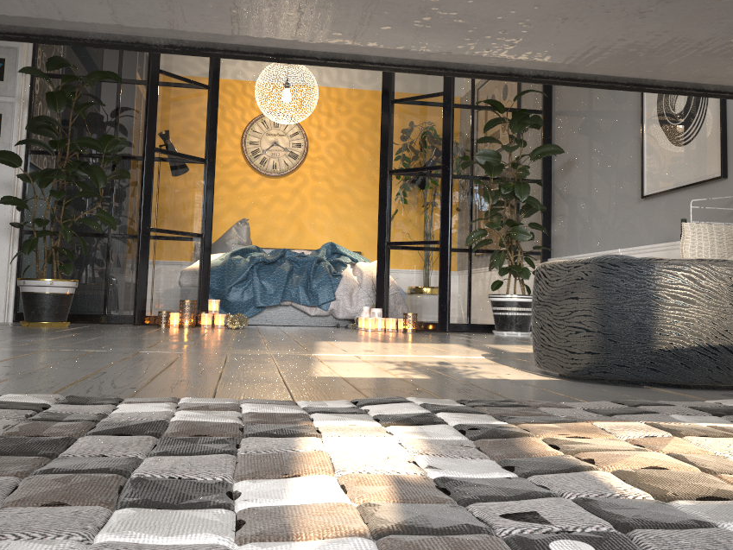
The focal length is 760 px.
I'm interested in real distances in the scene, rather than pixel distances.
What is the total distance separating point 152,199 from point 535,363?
3596mm

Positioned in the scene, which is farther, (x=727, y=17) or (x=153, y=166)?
(x=153, y=166)

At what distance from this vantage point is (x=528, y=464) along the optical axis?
893 mm

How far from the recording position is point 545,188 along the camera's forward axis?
20.0 feet

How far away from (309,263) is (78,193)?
6.77ft

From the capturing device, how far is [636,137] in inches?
188

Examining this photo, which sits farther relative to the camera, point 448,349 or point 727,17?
point 448,349

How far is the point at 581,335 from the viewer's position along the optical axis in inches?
81.2

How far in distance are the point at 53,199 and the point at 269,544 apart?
17.9ft

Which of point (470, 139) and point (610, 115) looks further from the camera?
point (470, 139)

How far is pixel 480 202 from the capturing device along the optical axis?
19.7ft

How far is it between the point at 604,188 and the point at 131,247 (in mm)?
3384

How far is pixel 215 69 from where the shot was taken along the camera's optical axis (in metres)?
5.67

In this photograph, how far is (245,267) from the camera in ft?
20.4

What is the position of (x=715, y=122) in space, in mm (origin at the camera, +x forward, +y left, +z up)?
(3914, -1815, 795)

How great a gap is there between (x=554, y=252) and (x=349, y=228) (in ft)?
9.98

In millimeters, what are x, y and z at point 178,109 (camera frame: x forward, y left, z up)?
(5400, 1340, 1181)

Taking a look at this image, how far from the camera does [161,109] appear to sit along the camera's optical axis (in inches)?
208

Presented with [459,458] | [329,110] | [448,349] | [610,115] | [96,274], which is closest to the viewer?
[459,458]

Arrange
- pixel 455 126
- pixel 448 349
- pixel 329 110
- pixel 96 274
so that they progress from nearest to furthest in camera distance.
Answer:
pixel 448 349 → pixel 96 274 → pixel 455 126 → pixel 329 110

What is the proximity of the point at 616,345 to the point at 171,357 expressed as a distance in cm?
145

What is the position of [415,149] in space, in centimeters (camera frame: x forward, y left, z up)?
(572, -37, 95)

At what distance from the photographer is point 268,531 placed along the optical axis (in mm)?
595
